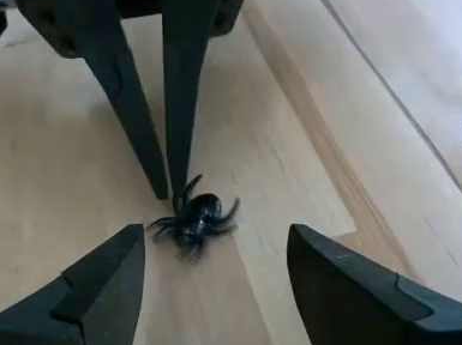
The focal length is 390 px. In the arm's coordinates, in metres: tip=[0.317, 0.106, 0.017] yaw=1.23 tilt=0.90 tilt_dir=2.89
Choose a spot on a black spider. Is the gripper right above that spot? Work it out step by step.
Black spider: at (193, 222)
Going straight down, the gripper lands at: (225, 278)
Gap right in the image ≈ -0.010 m
Gap up in the image ≈ 0.020 m
Image right, in the arm's axes = (cos(yaw), sin(yaw)) = (cos(1.23), sin(1.23)) = (0.334, 0.942)
Image up, in the arm's axes = (-sin(yaw), cos(yaw)) = (-0.942, 0.334)
Move = gap right * image right + gap up * image up = -0.010 * (0.334, 0.942) + 0.020 * (-0.942, 0.334) = (-0.022, -0.003) m
Goal = tip + move = (0.317, 0.106) + (-0.022, -0.003) = (0.295, 0.103) m
Distance to move = sqrt((-0.022)^2 + (-0.003)^2) = 0.022 m
Lined up (within 0.02 m)? 0.022 >= 0.02, so no
